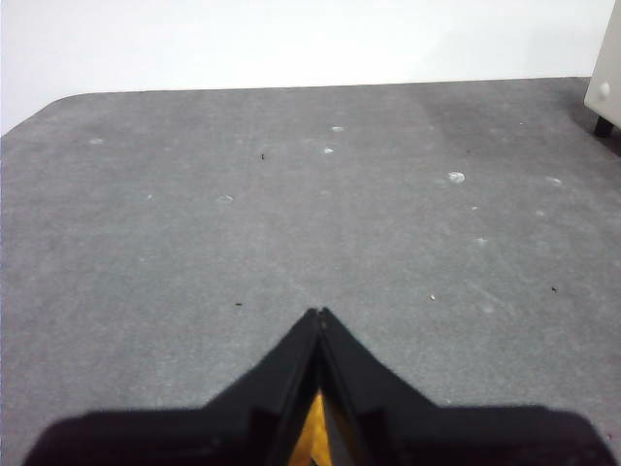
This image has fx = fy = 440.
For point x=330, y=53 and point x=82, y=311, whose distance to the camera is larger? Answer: point x=330, y=53
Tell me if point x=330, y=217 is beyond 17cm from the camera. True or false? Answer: true
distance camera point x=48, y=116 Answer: 62.8cm
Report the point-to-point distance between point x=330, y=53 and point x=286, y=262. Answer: 47.8cm
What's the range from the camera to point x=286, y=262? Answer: 33.9cm
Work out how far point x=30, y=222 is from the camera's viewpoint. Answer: 39.3cm
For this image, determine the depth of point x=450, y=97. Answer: 65.9cm
